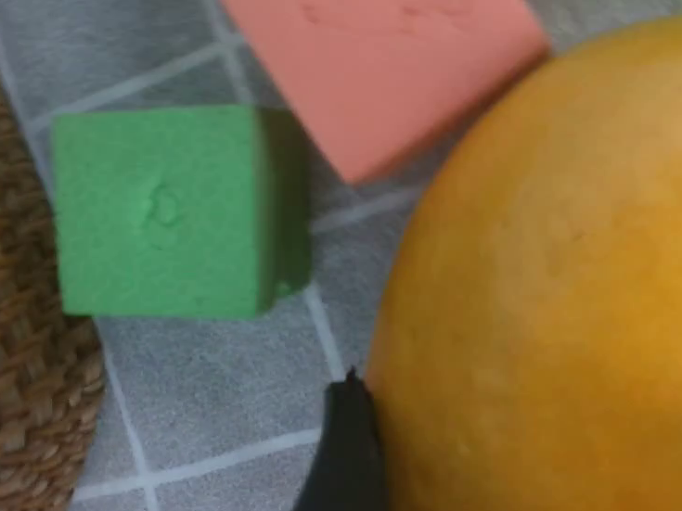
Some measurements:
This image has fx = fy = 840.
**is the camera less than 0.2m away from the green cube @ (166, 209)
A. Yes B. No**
A. Yes

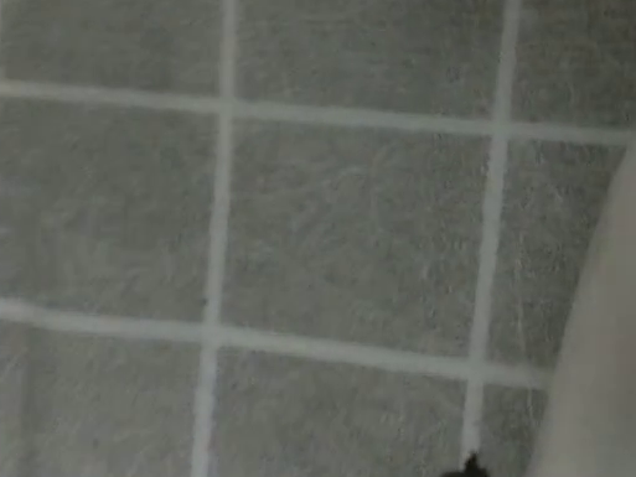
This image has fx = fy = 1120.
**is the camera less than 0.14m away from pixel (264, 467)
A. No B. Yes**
A. No

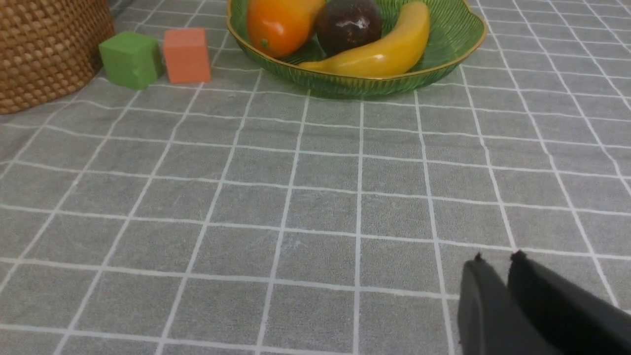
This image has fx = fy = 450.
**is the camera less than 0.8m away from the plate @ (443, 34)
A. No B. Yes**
B. Yes

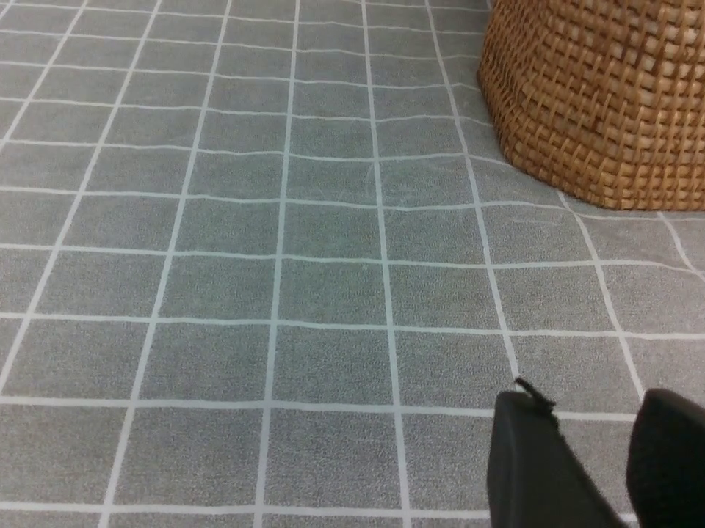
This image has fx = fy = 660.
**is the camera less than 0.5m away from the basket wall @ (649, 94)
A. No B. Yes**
B. Yes

